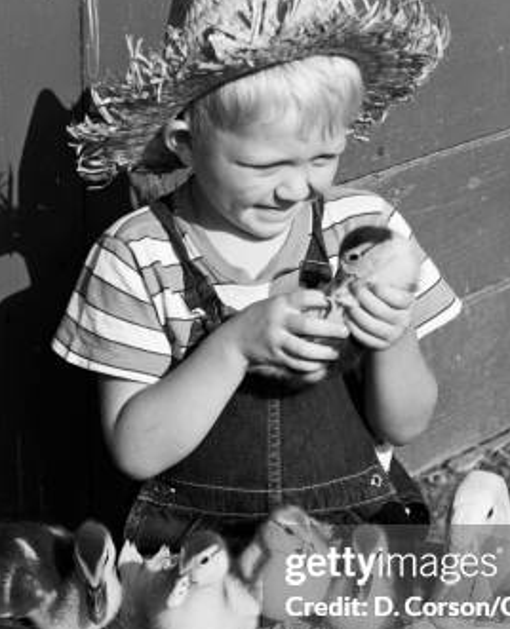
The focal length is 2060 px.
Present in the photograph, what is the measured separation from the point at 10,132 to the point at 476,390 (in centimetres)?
193

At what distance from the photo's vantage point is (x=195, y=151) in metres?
3.26

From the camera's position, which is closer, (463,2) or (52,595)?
(52,595)

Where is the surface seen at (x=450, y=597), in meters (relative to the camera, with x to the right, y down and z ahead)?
(0.30, 0.44, 3.17)

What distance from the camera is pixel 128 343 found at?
3.37 meters

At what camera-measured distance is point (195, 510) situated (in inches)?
135

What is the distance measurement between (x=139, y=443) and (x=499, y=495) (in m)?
0.58

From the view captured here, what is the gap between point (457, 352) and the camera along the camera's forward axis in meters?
4.97

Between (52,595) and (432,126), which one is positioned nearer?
(52,595)

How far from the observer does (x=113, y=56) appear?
3.64m

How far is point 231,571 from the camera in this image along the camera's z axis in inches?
123

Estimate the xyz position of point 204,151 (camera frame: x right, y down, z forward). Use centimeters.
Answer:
(-8, -26, 323)

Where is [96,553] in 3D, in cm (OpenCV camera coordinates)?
(-24, 36, 306)

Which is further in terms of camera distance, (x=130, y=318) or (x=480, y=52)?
(x=480, y=52)

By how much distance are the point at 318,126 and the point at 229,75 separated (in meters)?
0.16

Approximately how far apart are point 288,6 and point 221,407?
0.64 meters

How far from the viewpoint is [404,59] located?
328 cm

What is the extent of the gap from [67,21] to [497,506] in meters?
1.11

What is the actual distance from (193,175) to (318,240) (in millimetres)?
238

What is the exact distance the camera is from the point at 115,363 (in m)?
3.38

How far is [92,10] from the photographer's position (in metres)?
3.58
